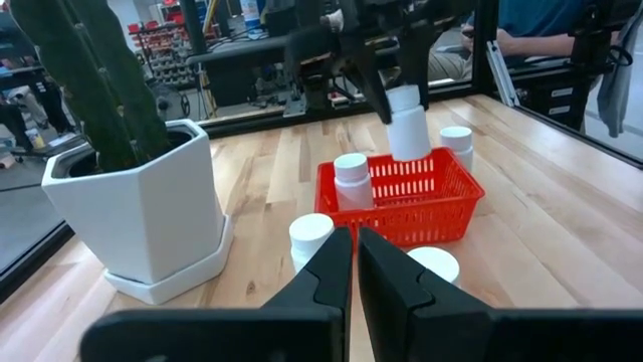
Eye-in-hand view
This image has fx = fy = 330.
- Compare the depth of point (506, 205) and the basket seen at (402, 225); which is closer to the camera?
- The basket seen at (402, 225).
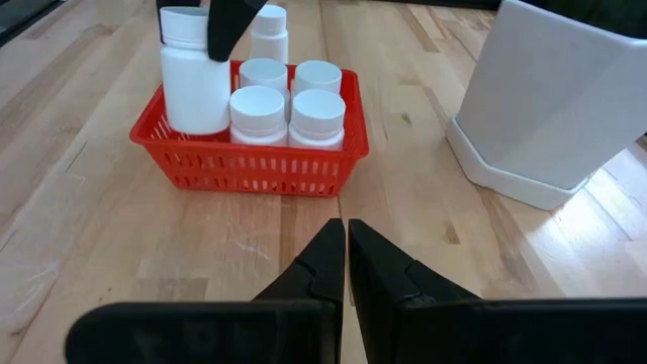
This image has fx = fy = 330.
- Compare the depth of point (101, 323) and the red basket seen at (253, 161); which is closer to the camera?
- Point (101, 323).
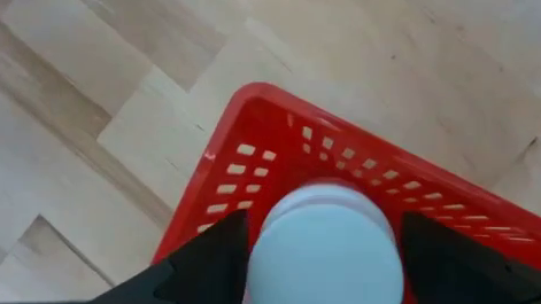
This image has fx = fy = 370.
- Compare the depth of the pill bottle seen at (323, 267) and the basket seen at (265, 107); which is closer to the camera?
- The pill bottle.
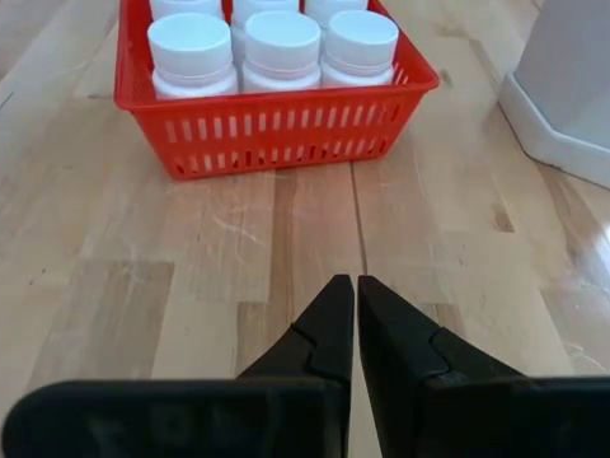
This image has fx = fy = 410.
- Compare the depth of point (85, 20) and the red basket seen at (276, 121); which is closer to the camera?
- The red basket seen at (276, 121).
